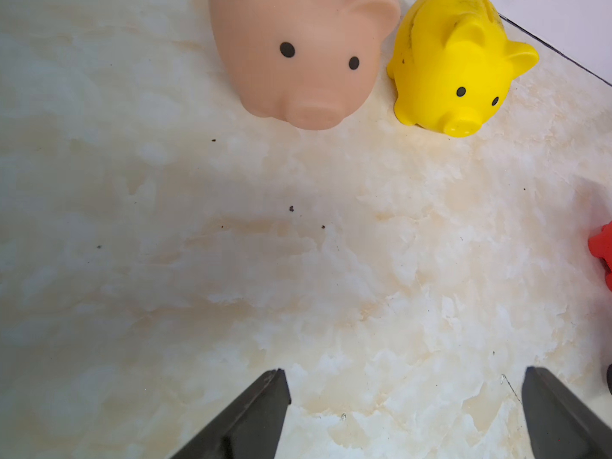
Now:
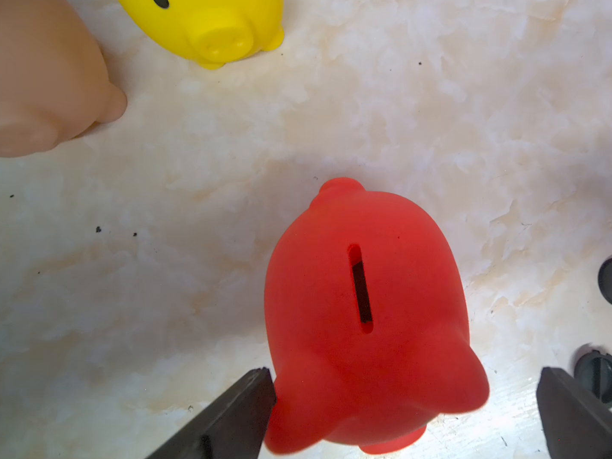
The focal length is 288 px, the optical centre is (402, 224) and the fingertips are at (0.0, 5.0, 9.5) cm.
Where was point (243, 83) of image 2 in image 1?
[422, 145]
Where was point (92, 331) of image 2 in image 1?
[264, 308]
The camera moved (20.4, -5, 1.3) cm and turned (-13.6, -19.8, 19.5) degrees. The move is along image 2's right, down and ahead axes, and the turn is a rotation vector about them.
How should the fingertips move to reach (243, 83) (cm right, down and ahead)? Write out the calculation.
In image 1: (422, 145)
Lens distortion: small
With the camera's turn undone = (422, 145) rotated by (13.6, 19.8, -19.5) degrees = (488, 34)
Disparity in x = 488 - 243 = 245 px
Pixels from centre = 488 - 402 = 86 px
Depth = (focal length * move right - pixels from centre * move ahead) / disparity = (288 * 20.4 - 86 * 1.3) / 245 = (5875.2 - 111.8) / 245 = 5763.4 / 245 = 23.5 cm
Right of the camera ~ -13.0 cm
Down from the camera ~ -10.9 cm
Offset = (right, down, depth) - fingertips = (-13.0, -10.9, 23.5) - (0.0, 5.0, 9.5) = (-13.0, -15.9, 14.0) cm
Between the fingers? no
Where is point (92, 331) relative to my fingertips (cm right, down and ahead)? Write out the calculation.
In image 1: (264, 308)
Lens distortion: small
With the camera's turn undone = (264, 308) rotated by (13.6, 19.8, -19.5) degrees = (395, 254)
Disparity in x = 395 - 92 = 303 px
Pixels from centre = 395 - 402 = -7 px
Depth = (focal length * move right - pixels from centre * move ahead) / disparity = (288 * 20.4 - (-7) * 1.3) / 303 = (5875.2 - (-9.1)) / 303 = 5884.3 / 303 = 19.4 cm
Right of the camera ~ -21.0 cm
Down from the camera ~ 6.8 cm
Offset = (right, down, depth) - fingertips = (-21.0, 6.8, 19.4) - (0.0, 5.0, 9.5) = (-21.0, 1.8, 9.9) cm
Between the fingers? no
